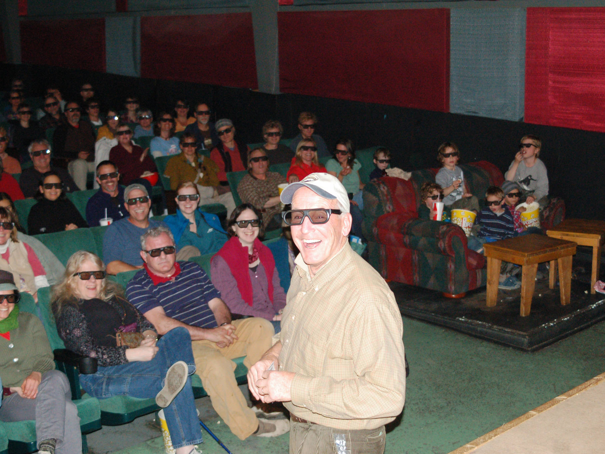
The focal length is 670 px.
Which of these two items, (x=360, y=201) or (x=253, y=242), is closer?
(x=253, y=242)

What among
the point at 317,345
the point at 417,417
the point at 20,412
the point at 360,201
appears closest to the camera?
the point at 317,345

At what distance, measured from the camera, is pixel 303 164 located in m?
6.60

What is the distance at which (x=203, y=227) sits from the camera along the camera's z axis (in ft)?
16.6

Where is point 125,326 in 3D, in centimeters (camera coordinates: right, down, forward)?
(-98, 55, 369)

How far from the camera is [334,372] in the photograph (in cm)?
180

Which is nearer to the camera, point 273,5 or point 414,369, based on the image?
point 414,369

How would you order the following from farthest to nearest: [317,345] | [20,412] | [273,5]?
[273,5] → [20,412] → [317,345]

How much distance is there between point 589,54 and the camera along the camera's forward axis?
20.1ft

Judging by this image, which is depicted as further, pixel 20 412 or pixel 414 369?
pixel 414 369

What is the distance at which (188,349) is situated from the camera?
3.48 m

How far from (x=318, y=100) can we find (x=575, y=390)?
6.82 meters

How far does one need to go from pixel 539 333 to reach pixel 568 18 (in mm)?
3209

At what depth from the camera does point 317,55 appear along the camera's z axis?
8.80 m

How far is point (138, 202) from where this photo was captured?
4.71m

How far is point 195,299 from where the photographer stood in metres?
3.93

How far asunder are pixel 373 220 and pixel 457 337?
142 cm

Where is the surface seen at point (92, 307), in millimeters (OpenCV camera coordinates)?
(-1134, 437, 3611)

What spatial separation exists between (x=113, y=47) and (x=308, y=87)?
4.72 metres

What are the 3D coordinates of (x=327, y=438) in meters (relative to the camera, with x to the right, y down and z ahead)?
(0.07, 0.60, 1.89)

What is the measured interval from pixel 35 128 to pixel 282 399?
7.61 metres

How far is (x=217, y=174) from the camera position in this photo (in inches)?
278

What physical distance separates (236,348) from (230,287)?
0.44 metres
